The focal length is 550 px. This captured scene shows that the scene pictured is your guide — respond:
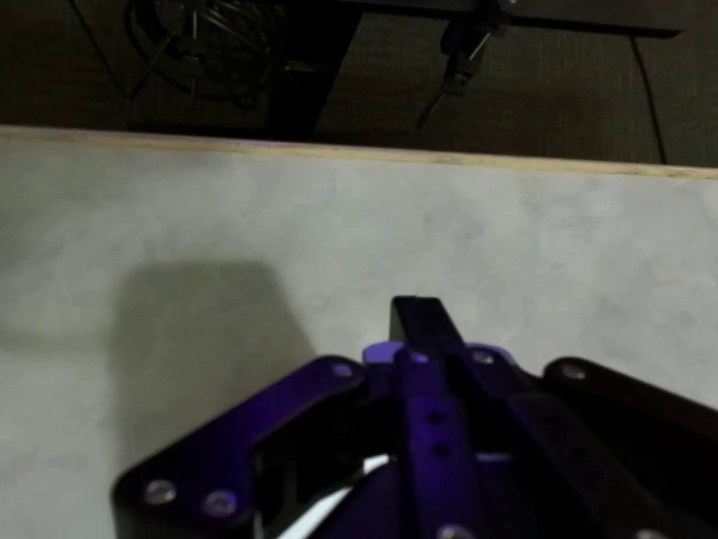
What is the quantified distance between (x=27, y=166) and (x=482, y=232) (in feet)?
1.066

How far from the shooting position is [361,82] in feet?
4.255

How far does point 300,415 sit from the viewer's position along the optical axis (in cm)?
10.3

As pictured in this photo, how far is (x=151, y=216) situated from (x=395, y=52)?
3.572 feet

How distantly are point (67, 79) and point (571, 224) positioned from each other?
115.0cm

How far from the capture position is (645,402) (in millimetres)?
113

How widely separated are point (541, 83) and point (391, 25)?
0.400 meters

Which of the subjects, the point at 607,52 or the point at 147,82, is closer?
the point at 147,82

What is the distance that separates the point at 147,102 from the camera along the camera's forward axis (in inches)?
47.08

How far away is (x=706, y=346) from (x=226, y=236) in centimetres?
38.2

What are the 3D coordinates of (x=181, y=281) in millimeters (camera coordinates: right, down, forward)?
(-123, 8, 371)

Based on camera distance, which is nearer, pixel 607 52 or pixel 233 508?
pixel 233 508

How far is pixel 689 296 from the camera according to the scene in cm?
45.3

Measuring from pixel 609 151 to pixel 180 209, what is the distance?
1.304 m

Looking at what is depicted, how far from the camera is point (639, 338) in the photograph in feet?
1.440

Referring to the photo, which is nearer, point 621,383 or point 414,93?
point 621,383

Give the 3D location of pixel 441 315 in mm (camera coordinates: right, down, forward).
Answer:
(23, 13, 154)

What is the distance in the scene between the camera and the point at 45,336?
0.349m

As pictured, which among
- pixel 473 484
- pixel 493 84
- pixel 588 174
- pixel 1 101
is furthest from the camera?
pixel 493 84

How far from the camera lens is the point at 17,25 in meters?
1.160

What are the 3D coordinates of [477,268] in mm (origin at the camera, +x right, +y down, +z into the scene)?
(88, -1, 416)

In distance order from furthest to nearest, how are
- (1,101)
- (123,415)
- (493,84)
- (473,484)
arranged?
(493,84)
(1,101)
(123,415)
(473,484)

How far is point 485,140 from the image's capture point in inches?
52.87
